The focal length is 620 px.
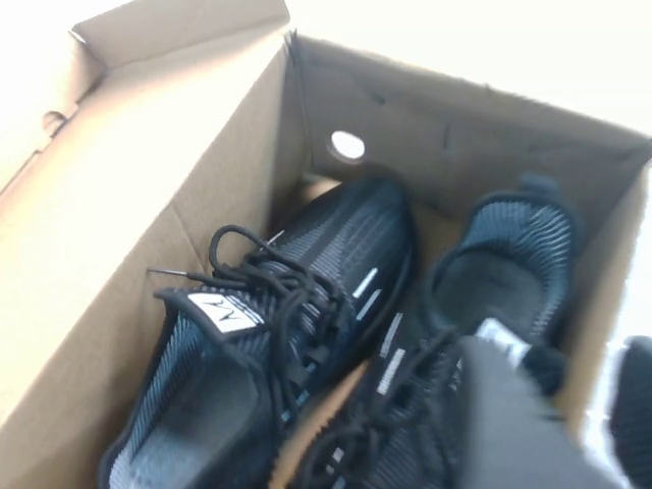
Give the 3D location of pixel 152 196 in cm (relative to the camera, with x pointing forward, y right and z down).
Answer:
(31.5, -8.6, -3.2)

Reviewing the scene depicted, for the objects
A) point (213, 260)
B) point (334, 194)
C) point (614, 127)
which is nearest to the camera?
point (614, 127)

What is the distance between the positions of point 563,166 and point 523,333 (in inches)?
4.27

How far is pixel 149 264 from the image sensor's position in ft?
1.014

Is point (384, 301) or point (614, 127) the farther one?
point (384, 301)

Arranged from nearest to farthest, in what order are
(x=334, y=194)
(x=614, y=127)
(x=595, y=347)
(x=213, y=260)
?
1. (x=595, y=347)
2. (x=614, y=127)
3. (x=213, y=260)
4. (x=334, y=194)

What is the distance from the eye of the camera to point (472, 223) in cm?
32.8

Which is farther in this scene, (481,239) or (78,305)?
(481,239)

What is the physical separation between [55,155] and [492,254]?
275 millimetres

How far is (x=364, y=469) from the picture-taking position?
0.945 feet

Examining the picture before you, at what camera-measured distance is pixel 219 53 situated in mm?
377

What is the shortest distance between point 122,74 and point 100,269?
7.70 inches

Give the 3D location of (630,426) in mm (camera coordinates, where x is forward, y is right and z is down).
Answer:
(99, 49, 27)

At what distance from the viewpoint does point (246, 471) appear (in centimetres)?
30.9

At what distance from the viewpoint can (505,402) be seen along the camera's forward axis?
88mm

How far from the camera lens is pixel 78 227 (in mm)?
324

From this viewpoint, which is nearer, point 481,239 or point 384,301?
point 481,239

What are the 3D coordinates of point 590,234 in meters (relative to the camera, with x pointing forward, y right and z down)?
(0.363, 0.156, -0.014)

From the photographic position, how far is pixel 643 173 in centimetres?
31.2

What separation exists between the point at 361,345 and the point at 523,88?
0.549ft

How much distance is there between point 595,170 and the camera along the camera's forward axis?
331mm

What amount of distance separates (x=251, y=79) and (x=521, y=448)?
300mm

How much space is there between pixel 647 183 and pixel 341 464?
198 mm
